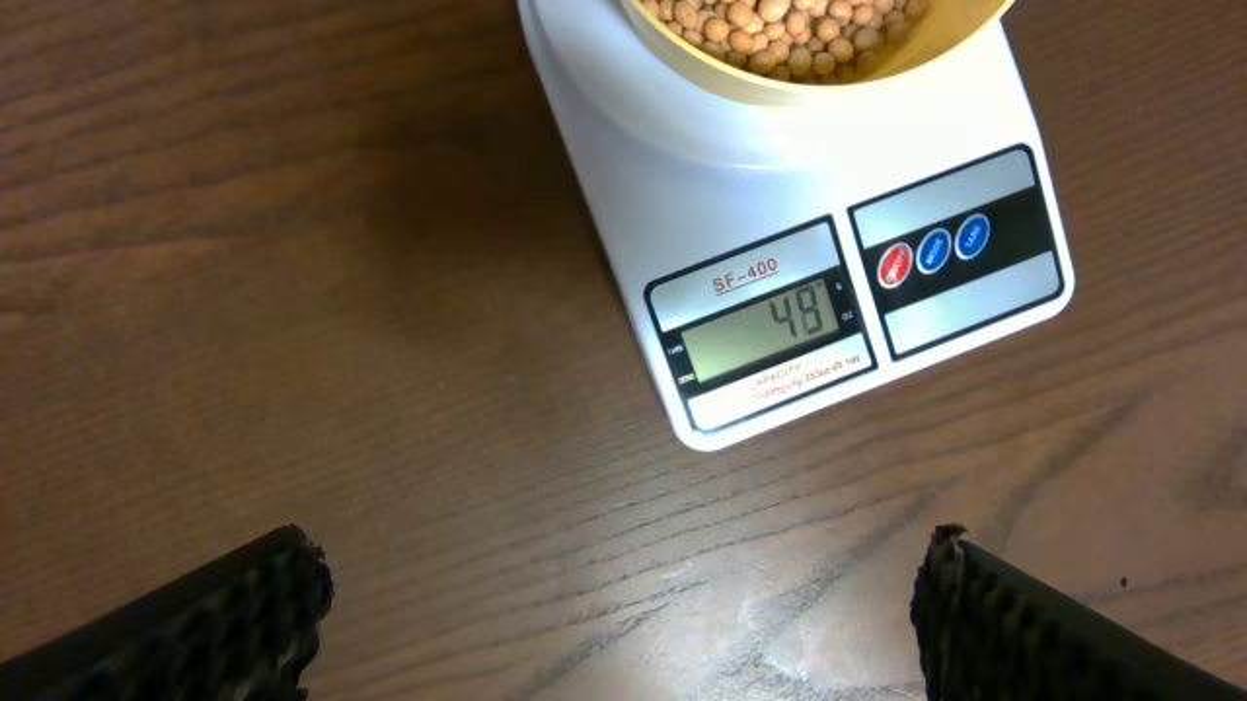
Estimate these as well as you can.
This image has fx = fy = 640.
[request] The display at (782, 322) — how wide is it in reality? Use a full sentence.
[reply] The real-world width of the display at (782, 322) is close to 1.9 centimetres.
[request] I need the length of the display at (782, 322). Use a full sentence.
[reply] The overall length of the display at (782, 322) works out to 5.1 centimetres.
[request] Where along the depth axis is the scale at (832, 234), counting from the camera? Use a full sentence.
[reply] Relative to the camera, the scale at (832, 234) sits at a depth of 21.0 centimetres.
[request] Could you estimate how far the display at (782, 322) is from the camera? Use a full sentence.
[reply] The display at (782, 322) appears at a camera distance of 21.3 centimetres.
